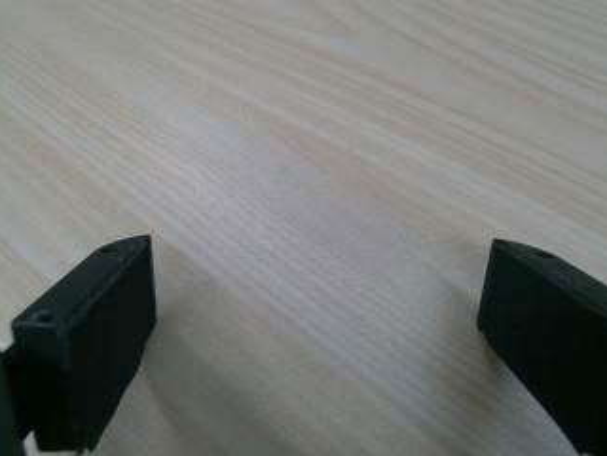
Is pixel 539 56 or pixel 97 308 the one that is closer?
pixel 97 308

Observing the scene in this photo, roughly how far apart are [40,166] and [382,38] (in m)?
0.127

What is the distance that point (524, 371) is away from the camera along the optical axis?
0.078m

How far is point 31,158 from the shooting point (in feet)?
0.404

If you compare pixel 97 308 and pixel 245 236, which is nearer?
pixel 97 308

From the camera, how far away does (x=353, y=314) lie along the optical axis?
106 mm

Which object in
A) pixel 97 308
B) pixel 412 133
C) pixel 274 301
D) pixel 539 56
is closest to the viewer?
pixel 97 308

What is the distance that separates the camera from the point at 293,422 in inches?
3.64

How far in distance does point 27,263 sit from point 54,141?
1.66 inches

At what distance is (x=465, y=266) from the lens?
0.114 m

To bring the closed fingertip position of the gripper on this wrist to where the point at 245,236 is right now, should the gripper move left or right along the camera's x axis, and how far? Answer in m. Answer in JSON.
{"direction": "left", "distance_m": 0.018}

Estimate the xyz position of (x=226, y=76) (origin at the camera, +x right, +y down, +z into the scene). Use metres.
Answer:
(-0.027, -0.053, 0.143)

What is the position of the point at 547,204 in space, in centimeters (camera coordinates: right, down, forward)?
(7.1, -0.7, 12.5)

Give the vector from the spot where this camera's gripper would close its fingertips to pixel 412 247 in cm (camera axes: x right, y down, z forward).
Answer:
(2.9, -0.1, 0.3)

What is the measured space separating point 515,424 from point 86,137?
0.142 m

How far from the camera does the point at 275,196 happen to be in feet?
0.397

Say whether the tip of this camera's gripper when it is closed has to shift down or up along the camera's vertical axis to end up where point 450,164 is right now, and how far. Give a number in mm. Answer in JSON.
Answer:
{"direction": "up", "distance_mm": 26}

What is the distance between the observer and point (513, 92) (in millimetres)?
146

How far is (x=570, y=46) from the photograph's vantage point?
0.158 m

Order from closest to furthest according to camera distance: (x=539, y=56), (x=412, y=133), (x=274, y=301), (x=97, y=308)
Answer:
1. (x=97, y=308)
2. (x=274, y=301)
3. (x=412, y=133)
4. (x=539, y=56)

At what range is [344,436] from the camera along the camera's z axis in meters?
0.092

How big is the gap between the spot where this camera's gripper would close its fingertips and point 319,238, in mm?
6

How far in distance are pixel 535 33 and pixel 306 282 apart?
0.441 ft

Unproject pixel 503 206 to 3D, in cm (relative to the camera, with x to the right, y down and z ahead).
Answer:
(5.8, -0.6, 12.4)

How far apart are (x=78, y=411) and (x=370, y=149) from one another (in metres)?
0.104
